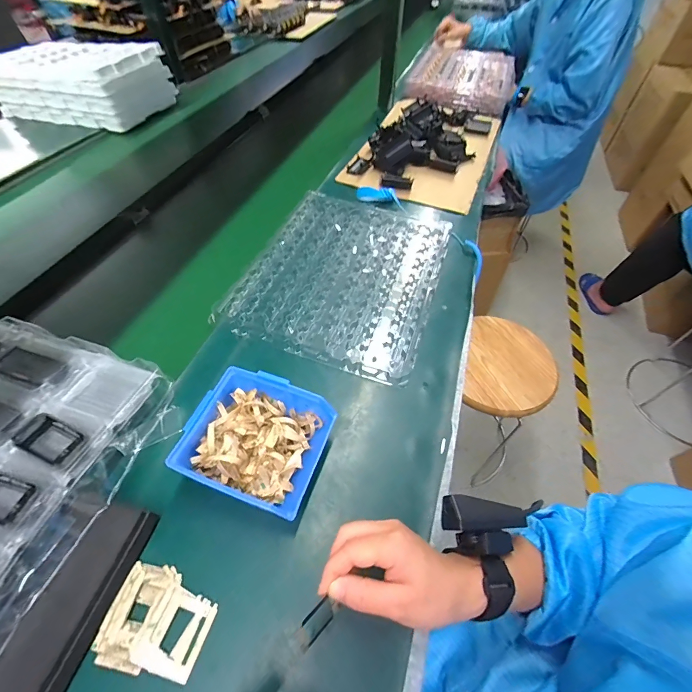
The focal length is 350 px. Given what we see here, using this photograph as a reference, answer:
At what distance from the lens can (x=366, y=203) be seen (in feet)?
2.311

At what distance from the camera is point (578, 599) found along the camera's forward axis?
0.947 feet

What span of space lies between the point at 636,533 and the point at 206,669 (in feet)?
1.223

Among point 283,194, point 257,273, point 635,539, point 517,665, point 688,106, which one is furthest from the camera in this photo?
point 688,106

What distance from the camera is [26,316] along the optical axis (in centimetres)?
56.3

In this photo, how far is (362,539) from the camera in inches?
10.90

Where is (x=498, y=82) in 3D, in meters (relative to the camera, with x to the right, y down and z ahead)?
(0.460, -0.797, 1.048)

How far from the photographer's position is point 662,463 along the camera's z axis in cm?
121.0

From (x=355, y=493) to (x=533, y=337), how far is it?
0.718m

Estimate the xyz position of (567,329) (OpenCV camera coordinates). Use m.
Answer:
(0.998, -0.076, 1.563)

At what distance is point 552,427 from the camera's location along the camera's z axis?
126.7 centimetres

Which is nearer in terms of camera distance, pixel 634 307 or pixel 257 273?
pixel 257 273

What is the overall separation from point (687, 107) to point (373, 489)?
2126 millimetres

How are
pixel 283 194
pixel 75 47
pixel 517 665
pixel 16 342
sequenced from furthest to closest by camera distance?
pixel 75 47
pixel 283 194
pixel 16 342
pixel 517 665

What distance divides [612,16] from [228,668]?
161.4 cm

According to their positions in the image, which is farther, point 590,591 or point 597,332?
point 597,332

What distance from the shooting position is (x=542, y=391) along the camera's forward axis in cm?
80.7

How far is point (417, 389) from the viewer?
18.22 inches

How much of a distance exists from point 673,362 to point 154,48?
87.06 inches

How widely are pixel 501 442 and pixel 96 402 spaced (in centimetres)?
121.2

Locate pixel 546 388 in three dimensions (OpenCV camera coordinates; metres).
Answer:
(0.470, 0.098, 0.811)

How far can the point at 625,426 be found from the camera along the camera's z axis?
50.47 inches

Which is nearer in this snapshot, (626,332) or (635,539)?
(635,539)
